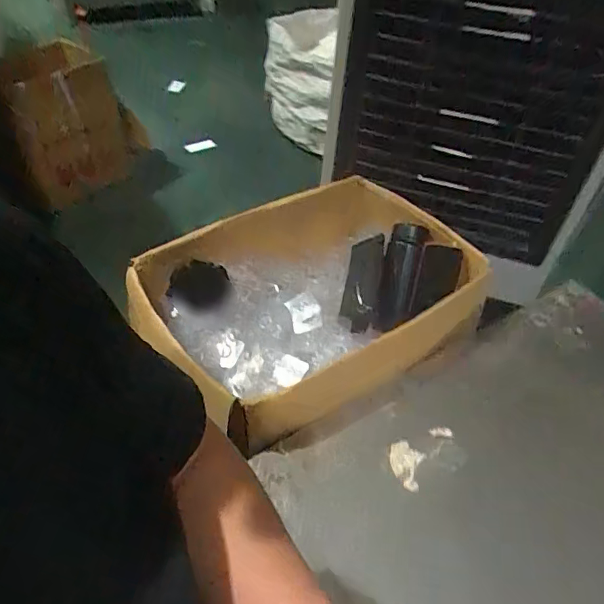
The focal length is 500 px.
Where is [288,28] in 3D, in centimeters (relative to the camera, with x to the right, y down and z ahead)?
(-5.7, -118.1, 214.6)

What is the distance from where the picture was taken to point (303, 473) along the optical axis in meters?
0.696

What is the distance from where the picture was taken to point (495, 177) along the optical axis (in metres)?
1.169

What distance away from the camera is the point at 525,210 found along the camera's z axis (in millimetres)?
1237

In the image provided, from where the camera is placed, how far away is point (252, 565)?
1.222 feet

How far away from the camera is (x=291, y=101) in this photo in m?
2.280

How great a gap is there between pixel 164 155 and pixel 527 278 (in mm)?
1694

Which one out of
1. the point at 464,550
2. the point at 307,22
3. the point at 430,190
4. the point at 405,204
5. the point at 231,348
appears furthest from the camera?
the point at 307,22

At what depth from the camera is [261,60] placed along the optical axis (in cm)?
210.2

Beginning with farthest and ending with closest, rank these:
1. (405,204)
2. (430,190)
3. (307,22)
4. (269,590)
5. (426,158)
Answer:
(307,22) → (430,190) → (426,158) → (405,204) → (269,590)

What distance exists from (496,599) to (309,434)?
0.308 metres

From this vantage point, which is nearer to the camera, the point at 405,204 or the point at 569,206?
the point at 405,204

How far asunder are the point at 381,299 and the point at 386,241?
0.134 metres

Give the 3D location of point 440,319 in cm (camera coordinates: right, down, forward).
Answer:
(22.8, 3.0, 81.9)

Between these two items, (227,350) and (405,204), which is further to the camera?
(405,204)

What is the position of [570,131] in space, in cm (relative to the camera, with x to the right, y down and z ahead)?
(58.7, -37.4, 108.9)

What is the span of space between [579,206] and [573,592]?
3.025 ft

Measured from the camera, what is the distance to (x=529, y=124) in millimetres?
1091

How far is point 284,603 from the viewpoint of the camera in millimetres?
364

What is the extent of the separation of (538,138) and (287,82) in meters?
1.402

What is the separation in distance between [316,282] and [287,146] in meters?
1.668

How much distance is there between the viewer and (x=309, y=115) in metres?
2.184

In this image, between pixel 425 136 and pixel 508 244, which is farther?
pixel 508 244
